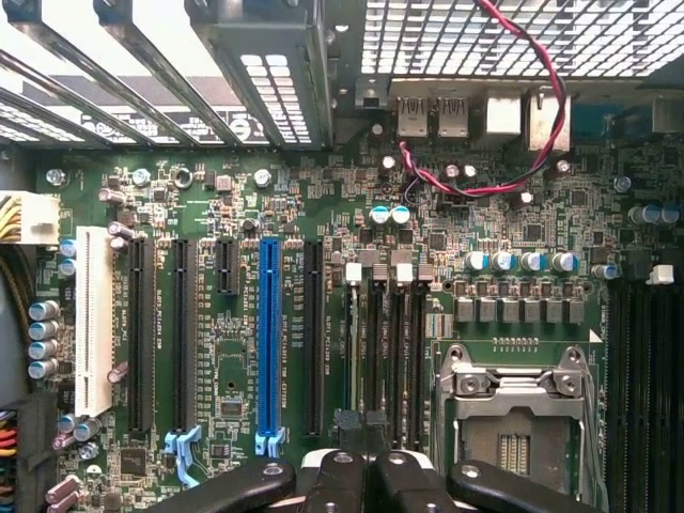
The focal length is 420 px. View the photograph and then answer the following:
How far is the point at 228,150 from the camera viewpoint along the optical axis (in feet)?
0.666

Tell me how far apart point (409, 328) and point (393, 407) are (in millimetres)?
39

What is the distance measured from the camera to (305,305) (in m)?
0.197

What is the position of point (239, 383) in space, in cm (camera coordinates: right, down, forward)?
(-4.9, 5.9, 20.4)

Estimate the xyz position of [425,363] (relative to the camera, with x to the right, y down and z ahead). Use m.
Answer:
(0.041, 0.049, 0.202)

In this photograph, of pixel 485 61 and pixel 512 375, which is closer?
pixel 485 61

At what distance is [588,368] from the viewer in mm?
201

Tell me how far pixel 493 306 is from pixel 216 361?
13.5 centimetres

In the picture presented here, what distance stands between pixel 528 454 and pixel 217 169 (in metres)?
0.203

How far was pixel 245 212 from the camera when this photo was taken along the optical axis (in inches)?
8.01

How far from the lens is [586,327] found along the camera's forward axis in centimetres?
20.2

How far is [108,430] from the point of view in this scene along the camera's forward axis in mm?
204

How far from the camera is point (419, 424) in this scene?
20.0 centimetres

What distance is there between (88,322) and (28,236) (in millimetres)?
46

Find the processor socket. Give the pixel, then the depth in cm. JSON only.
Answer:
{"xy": [519, 418], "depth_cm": 19.9}

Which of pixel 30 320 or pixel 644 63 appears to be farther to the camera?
pixel 30 320

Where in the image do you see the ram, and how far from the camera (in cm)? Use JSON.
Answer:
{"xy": [352, 353], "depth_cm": 19.8}

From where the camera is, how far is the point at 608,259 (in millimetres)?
201
